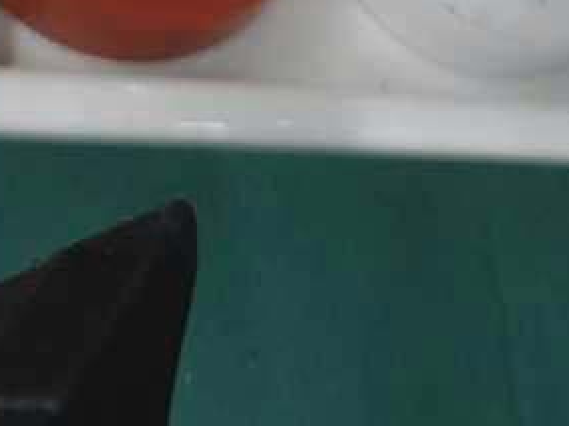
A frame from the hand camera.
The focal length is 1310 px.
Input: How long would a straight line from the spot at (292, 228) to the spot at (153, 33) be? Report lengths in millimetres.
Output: 50 mm
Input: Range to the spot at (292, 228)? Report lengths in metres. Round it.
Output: It's 0.27 m away.
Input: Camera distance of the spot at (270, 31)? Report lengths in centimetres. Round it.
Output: 28 cm, roughly.
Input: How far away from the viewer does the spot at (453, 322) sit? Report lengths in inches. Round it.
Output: It's 11 in away.
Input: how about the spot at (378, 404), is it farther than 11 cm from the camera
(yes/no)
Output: Yes
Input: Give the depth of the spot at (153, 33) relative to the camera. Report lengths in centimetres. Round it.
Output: Close to 25 cm.
